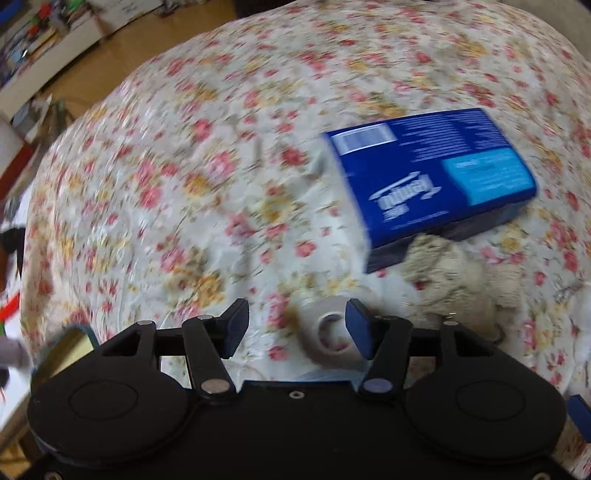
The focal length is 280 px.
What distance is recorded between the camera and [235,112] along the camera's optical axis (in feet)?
0.848

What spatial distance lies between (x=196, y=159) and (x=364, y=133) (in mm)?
156

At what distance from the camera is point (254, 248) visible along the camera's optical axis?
0.211 meters

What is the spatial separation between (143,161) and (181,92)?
0.338ft

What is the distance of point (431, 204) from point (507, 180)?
7.1cm

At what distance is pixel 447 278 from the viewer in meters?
0.163

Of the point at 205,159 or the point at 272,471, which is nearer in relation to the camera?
the point at 272,471

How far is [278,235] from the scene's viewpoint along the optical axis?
215mm

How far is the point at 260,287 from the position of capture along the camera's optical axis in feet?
0.655

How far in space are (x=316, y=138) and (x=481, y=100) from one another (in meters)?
0.228

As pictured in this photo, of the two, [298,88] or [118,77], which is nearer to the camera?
[298,88]

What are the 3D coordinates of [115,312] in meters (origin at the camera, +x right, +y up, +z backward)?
(-0.169, -0.066, -0.208)

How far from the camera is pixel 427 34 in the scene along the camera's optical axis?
29.7 centimetres

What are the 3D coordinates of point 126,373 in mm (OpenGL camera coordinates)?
(-46, -36, -58)

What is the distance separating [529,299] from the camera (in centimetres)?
16.5

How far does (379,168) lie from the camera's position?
0.537 feet

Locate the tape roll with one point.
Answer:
[327, 338]

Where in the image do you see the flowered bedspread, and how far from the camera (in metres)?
[177, 177], 0.237 metres

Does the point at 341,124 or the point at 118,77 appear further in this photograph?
the point at 118,77
